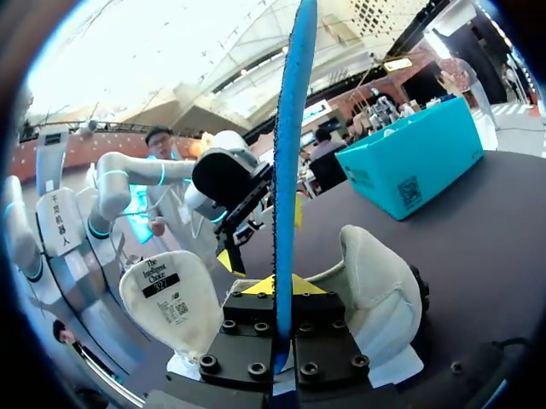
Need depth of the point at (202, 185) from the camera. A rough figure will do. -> approx. 23 centimetres
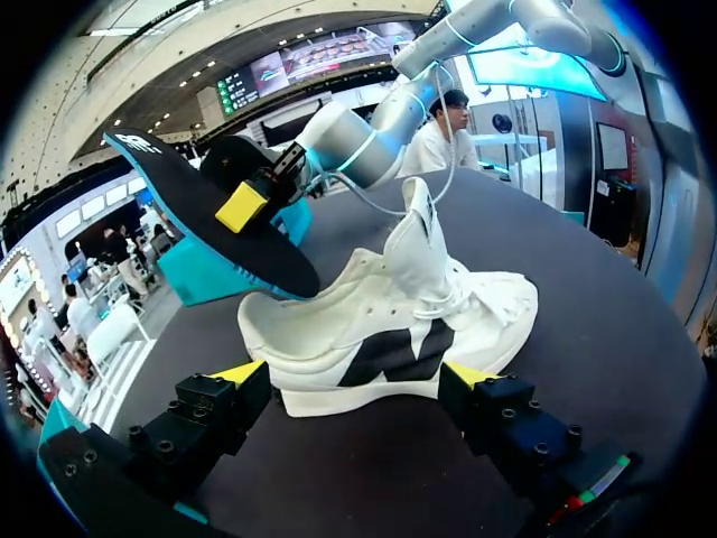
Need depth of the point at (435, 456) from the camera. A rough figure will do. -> approx. 14 centimetres
